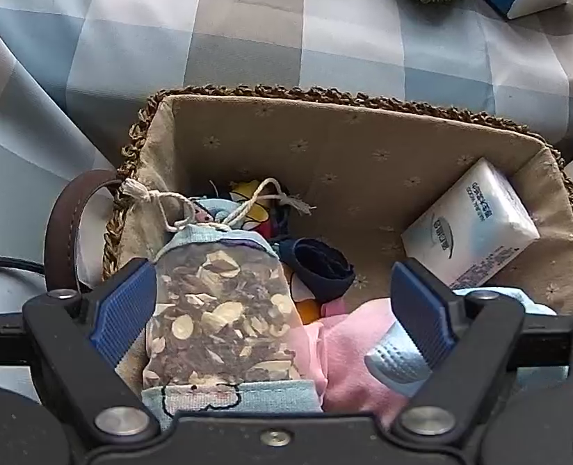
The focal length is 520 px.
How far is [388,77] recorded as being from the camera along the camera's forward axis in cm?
28.6

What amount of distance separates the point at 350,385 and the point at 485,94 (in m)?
0.195

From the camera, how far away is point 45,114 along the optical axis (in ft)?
0.788

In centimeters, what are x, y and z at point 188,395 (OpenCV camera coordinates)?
(-3.7, 6.3, 18.8)

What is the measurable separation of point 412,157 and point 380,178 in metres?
0.023

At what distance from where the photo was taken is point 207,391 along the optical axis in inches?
7.49

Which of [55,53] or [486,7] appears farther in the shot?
[486,7]

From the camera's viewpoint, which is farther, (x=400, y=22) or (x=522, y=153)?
(x=400, y=22)

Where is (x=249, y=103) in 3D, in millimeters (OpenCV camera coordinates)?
(-18, -62, 244)

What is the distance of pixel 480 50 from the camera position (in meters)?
0.306

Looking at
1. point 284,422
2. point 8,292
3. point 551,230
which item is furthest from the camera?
point 551,230

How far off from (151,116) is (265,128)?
58mm

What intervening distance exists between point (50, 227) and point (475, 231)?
0.675 ft

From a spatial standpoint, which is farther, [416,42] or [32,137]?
[416,42]

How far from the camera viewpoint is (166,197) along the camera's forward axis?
0.231 metres

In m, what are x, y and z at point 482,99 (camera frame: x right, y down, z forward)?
(0.122, -0.079, 0.297)

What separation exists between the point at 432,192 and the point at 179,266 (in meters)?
0.158

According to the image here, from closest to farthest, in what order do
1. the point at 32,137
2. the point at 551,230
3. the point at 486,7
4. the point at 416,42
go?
1. the point at 32,137
2. the point at 551,230
3. the point at 416,42
4. the point at 486,7

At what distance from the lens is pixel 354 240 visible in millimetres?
320

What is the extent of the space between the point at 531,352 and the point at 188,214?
175 mm

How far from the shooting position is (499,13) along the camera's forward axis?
33.0 cm

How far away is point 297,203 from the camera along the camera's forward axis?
0.909ft

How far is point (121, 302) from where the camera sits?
11.4 cm
